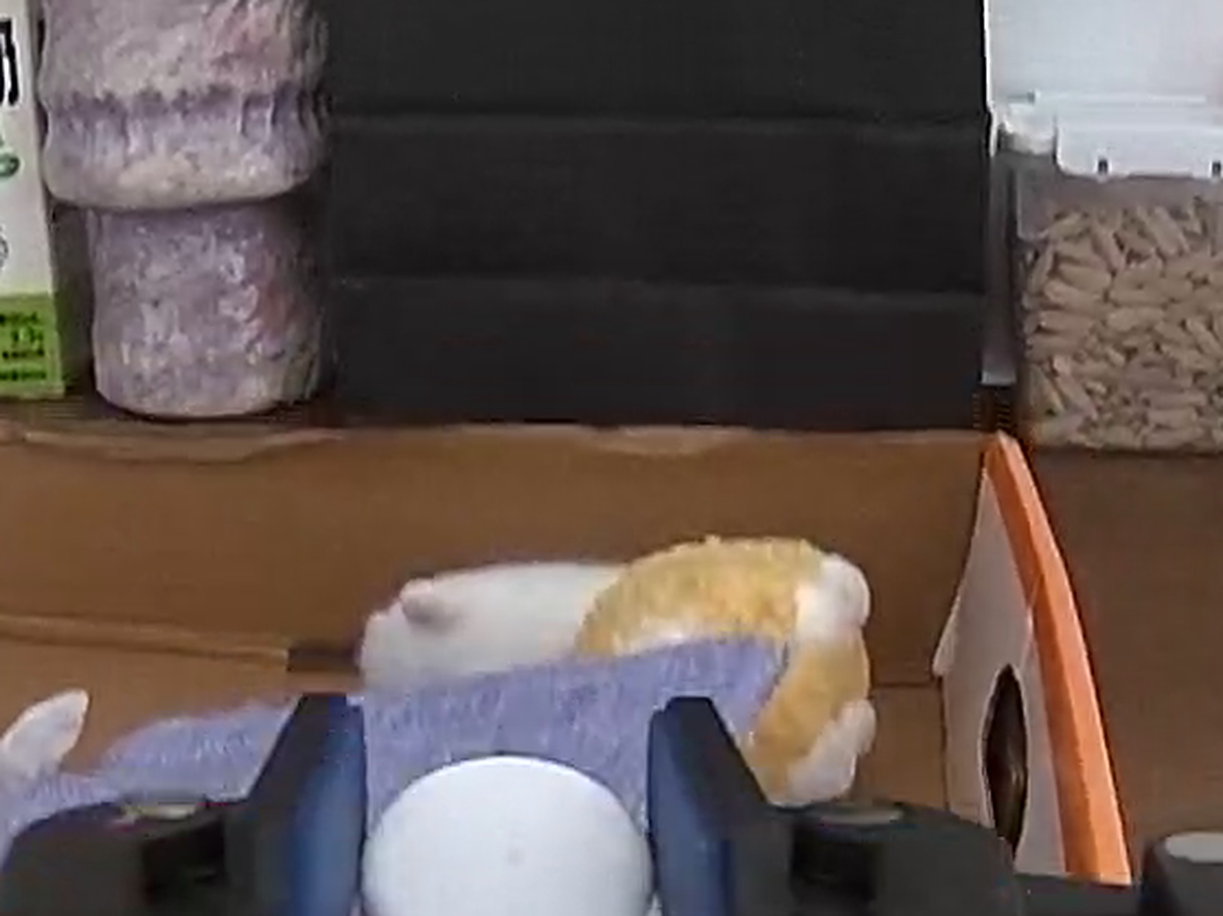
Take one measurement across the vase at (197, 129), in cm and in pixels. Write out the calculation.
Physical size ≈ 12.0 cm
Edge pixels: (45, 132), (326, 127)
Size in pixels = √((326 − 45)² + (132 − 127)²) = 281 px
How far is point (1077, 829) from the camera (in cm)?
23.3
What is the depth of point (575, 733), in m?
0.277
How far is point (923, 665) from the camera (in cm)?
42.2
